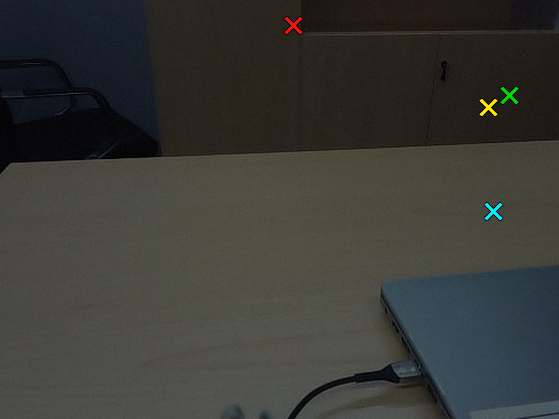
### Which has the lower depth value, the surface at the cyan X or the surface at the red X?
the surface at the cyan X

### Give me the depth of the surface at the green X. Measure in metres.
1.99m

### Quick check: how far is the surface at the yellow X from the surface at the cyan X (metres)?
1.60m

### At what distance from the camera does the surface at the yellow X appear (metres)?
1.99m

